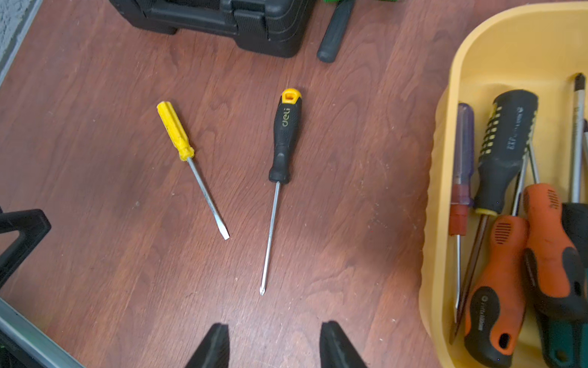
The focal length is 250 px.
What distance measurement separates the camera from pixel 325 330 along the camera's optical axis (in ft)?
0.308

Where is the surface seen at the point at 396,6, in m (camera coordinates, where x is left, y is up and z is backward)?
(-0.105, 0.171, -0.278)

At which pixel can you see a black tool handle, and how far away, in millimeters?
(334,30), 271 millimeters

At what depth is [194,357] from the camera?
7.3cm

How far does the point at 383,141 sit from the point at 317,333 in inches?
6.88

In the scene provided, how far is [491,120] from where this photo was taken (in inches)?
8.53

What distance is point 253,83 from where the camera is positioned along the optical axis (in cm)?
28.4

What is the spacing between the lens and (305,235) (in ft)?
0.793

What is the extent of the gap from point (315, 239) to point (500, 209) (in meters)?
0.145

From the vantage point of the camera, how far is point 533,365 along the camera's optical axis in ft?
0.628

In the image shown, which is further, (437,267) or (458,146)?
(458,146)

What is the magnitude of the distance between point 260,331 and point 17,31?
0.636 m

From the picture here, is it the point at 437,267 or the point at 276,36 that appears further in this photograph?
the point at 276,36

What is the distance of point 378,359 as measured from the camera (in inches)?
8.31

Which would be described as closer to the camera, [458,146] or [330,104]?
[458,146]

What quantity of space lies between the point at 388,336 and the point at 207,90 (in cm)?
29.4

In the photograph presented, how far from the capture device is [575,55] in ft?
0.677

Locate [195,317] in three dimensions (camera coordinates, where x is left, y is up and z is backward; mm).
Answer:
(98, -123, -240)
